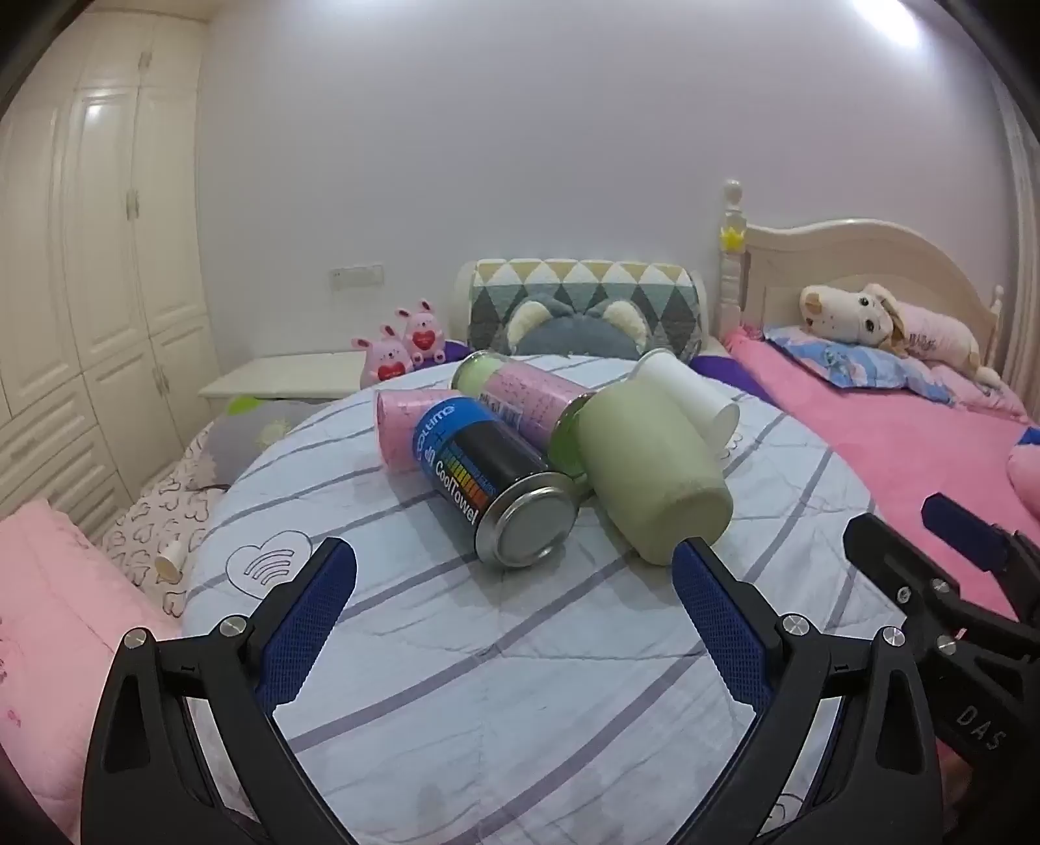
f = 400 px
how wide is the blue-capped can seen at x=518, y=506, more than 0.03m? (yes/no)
yes
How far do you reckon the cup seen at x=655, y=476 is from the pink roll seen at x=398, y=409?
0.174m
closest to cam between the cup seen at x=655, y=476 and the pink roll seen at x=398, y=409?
the cup
